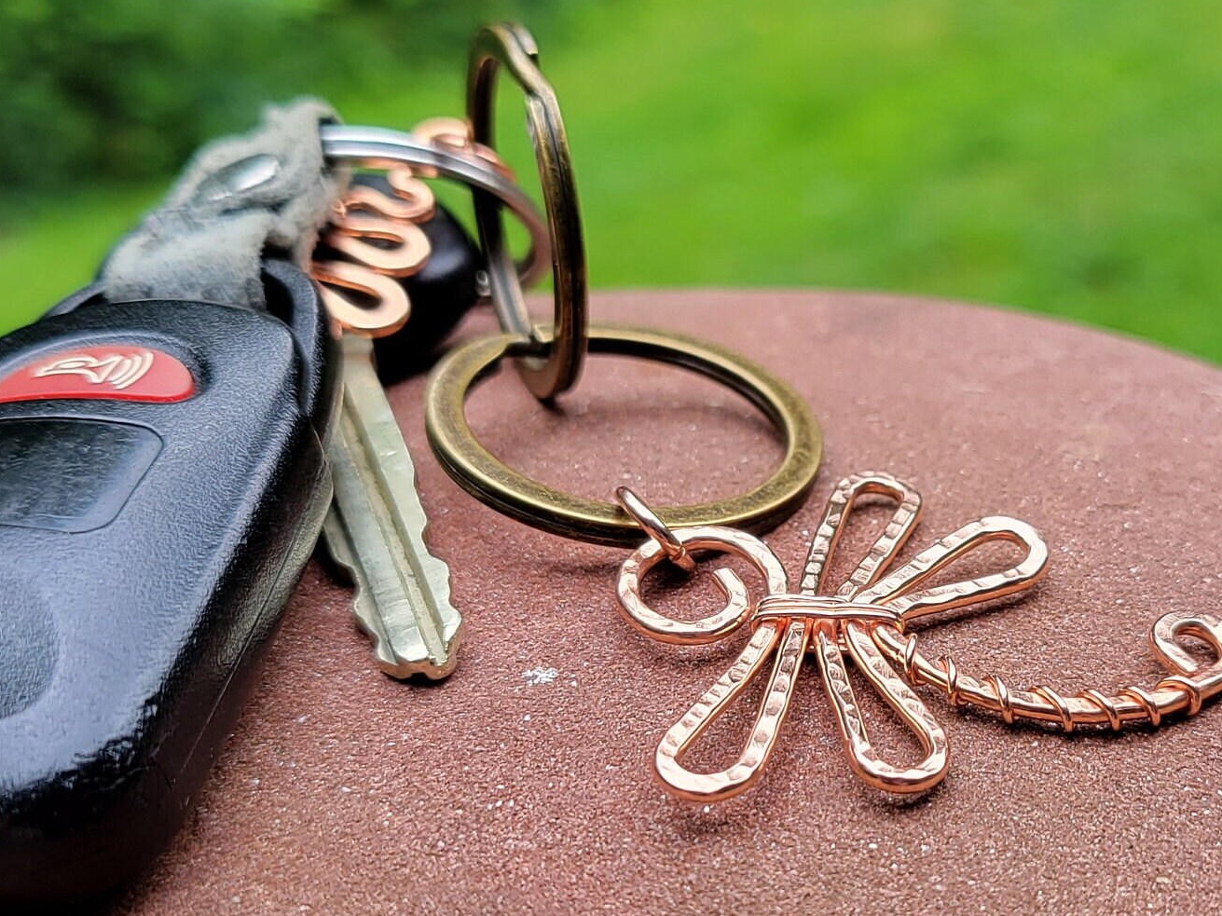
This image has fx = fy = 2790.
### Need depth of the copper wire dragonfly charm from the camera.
21.4 cm

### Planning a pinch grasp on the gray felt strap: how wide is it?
1.4 cm

